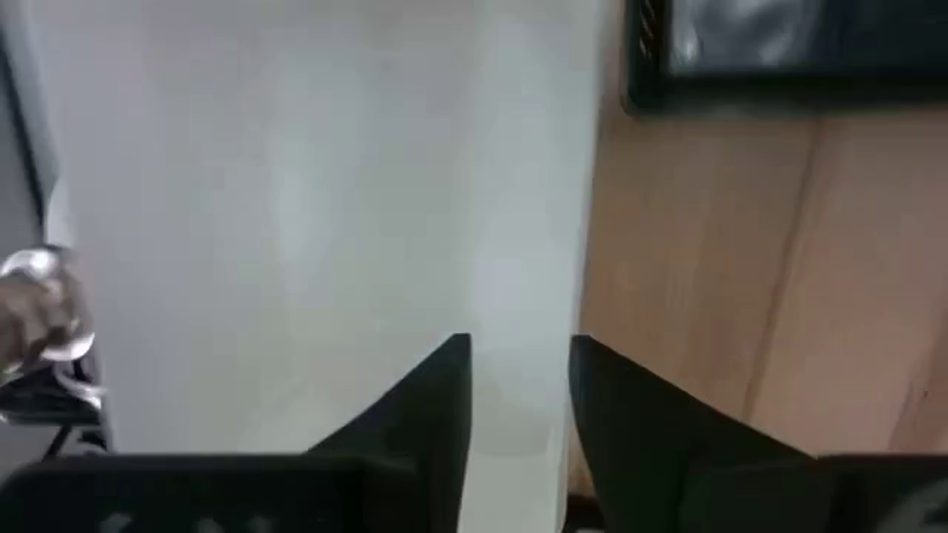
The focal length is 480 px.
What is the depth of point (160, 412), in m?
0.234
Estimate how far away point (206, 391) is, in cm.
23.0
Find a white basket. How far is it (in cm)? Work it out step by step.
Position in the image: (298, 222)
Endpoints: (83, 266), (581, 266)
Apparent span = 581 - 83 = 498 px
Physical span ≈ 22.6 cm
Depth = focal length * physical span / apparent span = 480 * 22.6 / 498 = 21.8 cm
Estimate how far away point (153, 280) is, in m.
0.218
